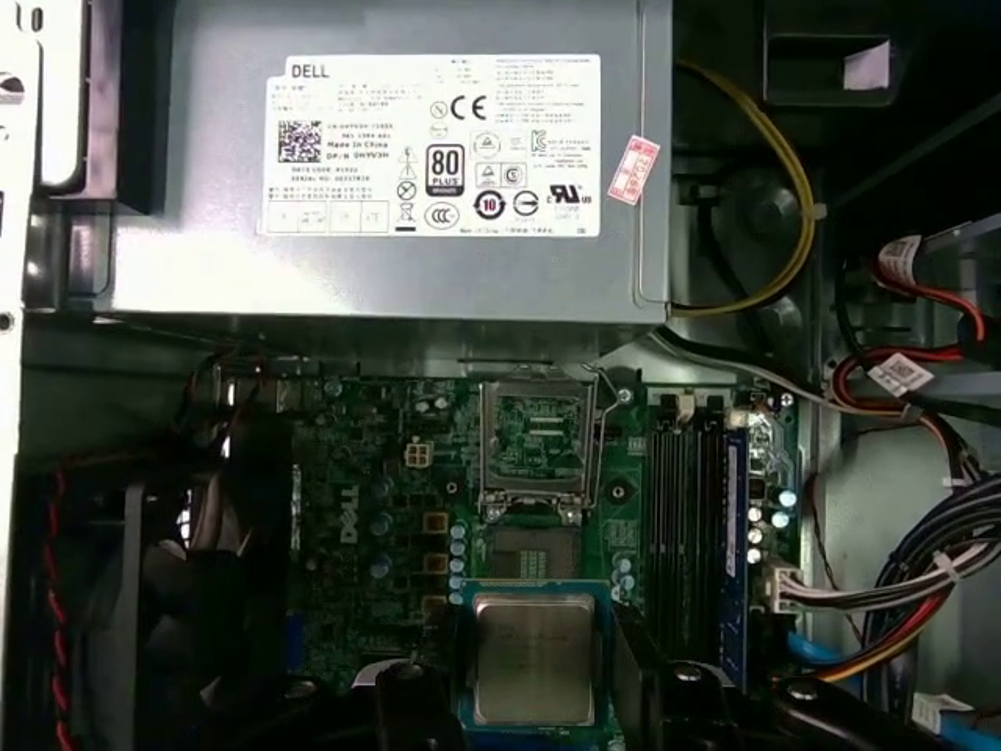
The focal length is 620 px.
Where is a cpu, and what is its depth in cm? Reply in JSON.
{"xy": [532, 659], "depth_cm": 15.0}
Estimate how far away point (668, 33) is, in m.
0.141
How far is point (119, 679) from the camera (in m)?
0.139
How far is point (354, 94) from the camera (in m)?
0.143
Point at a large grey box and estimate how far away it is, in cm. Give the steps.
Position in the image: (205, 157)
Endpoints: (167, 153), (669, 162)
Size in the image = √((669 − 167)² + (162 − 153)²) = 502 px
Physical size ≈ 11.7 cm
Distance from the camera = focal length × physical size / size in the image = 620 × 11.7 / 502 = 14.5 cm
